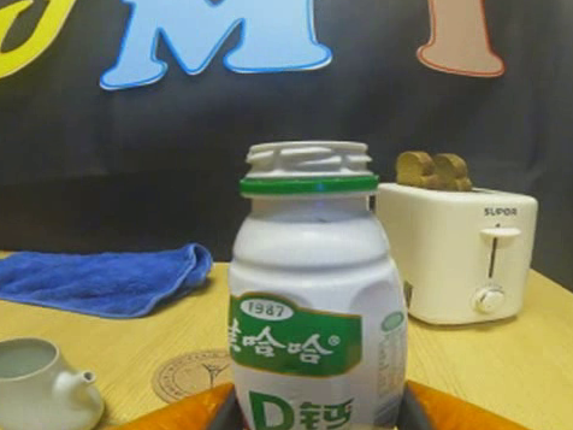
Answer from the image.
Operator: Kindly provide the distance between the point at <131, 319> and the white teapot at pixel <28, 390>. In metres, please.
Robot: about 0.227 metres
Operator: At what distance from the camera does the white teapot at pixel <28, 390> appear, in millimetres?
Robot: about 146 millimetres
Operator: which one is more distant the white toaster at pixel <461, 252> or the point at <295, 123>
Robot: the point at <295, 123>
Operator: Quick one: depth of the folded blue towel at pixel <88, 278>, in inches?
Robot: about 17.4 inches
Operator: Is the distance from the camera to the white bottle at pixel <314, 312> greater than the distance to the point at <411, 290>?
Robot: no
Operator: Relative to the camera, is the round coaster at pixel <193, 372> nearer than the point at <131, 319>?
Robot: yes
